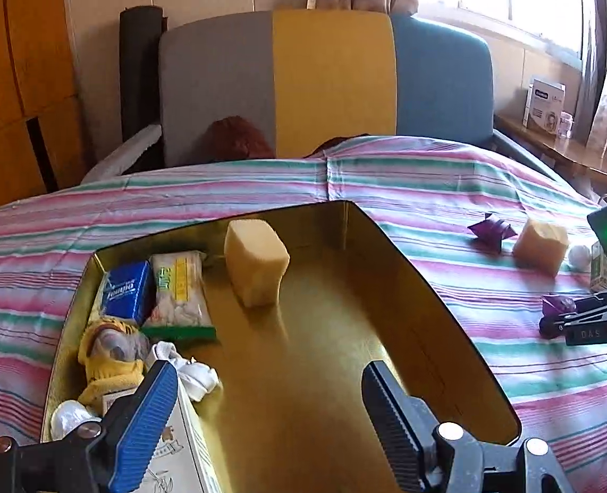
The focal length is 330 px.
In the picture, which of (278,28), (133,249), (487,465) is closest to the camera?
(487,465)

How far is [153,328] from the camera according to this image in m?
0.231

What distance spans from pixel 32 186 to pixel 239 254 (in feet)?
3.630

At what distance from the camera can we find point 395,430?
7.8cm

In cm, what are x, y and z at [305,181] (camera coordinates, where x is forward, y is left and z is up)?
(50.0, -0.4, 10.0)

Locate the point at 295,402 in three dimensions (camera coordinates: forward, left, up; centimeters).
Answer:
(21.3, 0.4, -11.0)

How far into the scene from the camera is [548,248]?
0.330 metres

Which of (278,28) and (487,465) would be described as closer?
(487,465)

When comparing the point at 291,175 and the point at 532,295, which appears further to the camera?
the point at 291,175

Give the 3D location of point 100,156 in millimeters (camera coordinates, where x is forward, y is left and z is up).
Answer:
(1259, 915, 437)

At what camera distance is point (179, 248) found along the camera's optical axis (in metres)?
0.315

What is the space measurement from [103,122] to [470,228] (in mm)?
1443

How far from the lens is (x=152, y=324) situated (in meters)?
0.231

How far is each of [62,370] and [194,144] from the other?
36.88 inches

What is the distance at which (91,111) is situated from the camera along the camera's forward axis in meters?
1.143

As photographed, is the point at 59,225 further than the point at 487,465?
Yes

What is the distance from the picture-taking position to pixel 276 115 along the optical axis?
953 millimetres

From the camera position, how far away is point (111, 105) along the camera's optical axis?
1144 millimetres

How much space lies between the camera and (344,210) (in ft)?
1.122

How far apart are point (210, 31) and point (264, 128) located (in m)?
0.389

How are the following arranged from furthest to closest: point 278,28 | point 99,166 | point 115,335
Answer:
point 278,28
point 99,166
point 115,335

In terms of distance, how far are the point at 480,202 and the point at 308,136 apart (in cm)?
62.9

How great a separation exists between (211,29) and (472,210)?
3.073 feet
